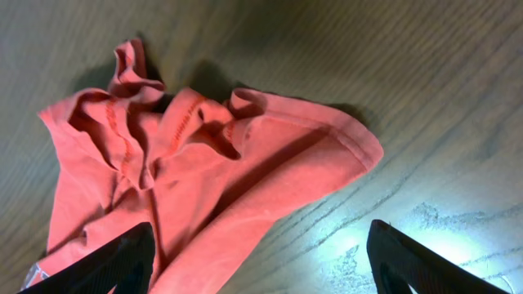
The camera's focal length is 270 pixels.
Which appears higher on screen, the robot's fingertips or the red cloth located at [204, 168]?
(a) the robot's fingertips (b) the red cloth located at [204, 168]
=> (b)
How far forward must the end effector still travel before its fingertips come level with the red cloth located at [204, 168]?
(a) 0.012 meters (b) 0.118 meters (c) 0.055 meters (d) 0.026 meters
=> (b)
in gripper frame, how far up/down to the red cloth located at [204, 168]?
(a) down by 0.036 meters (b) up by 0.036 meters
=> (a)
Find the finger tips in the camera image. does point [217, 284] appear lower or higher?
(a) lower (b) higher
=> (a)
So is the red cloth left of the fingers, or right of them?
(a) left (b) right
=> (a)
